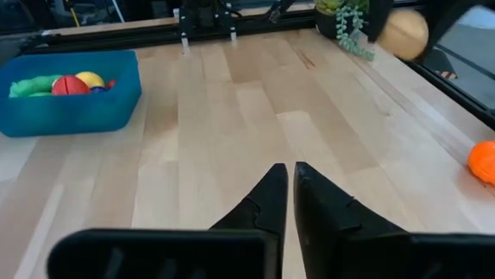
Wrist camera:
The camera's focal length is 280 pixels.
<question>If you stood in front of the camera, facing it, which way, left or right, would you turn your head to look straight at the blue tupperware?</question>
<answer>right</answer>
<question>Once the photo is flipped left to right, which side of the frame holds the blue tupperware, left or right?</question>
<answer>right</answer>
